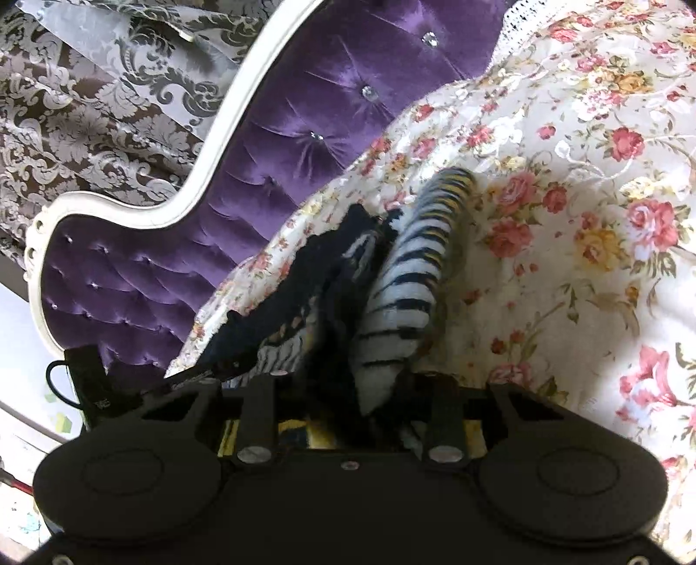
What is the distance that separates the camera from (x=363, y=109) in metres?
0.315

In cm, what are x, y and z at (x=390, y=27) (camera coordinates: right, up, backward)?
(3.8, 25.7, -24.5)

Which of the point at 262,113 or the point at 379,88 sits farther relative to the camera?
the point at 262,113

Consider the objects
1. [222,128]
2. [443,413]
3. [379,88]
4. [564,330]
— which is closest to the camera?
[443,413]

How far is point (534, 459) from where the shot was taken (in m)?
0.050

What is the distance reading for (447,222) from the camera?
0.438 feet

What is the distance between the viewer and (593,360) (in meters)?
0.089

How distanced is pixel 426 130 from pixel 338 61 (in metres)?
0.130

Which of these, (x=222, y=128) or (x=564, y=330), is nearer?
(x=564, y=330)

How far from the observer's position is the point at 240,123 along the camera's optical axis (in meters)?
0.369

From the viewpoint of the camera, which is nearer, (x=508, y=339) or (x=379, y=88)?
(x=508, y=339)

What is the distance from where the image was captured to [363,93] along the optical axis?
0.992 ft

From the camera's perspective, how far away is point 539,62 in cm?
17.3

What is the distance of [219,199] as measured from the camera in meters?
0.457

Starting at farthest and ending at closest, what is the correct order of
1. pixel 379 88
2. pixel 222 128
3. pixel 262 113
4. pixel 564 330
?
pixel 222 128 > pixel 262 113 > pixel 379 88 > pixel 564 330

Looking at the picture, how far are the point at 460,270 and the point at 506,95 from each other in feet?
0.488

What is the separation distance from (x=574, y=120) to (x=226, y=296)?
482mm

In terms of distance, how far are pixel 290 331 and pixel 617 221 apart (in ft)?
0.697

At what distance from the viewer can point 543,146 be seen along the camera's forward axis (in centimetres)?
14.6

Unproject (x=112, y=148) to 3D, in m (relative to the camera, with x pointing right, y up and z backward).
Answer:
(-0.429, 0.247, -0.426)

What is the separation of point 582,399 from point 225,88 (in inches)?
18.31

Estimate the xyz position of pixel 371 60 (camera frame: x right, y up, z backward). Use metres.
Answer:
(0.020, 0.232, -0.275)

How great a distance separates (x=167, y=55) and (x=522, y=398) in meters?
0.473
